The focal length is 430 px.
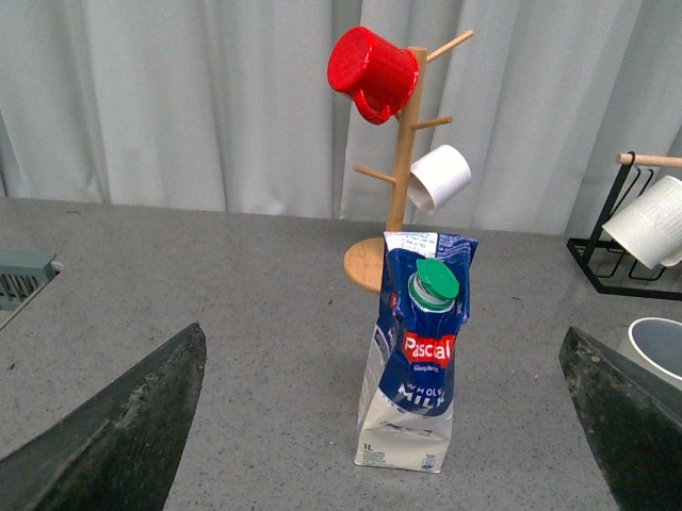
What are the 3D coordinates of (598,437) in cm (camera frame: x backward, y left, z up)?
(-8.7, -5.3, -3.6)

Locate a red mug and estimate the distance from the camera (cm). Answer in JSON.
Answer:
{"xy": [372, 69], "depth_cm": 41.0}

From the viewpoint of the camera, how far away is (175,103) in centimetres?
63.8

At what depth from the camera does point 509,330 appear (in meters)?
0.523

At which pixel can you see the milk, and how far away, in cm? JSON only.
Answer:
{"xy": [418, 373], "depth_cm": 26.8}

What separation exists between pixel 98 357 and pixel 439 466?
361mm

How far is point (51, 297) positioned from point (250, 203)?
32.6cm

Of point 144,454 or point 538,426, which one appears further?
point 538,426

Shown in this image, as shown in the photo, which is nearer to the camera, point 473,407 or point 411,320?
point 411,320

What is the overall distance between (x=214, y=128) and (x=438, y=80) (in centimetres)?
34.5

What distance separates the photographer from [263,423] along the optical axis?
1.295 ft

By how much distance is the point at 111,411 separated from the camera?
0.069 meters

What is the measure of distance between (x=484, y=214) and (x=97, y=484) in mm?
730

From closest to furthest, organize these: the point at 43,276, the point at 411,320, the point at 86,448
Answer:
1. the point at 86,448
2. the point at 411,320
3. the point at 43,276

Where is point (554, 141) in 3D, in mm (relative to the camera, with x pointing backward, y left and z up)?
(-643, -326, 185)

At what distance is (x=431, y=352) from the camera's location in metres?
0.273

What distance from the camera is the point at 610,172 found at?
2.235 feet

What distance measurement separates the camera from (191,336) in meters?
0.092

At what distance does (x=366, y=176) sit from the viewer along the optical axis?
0.683 metres
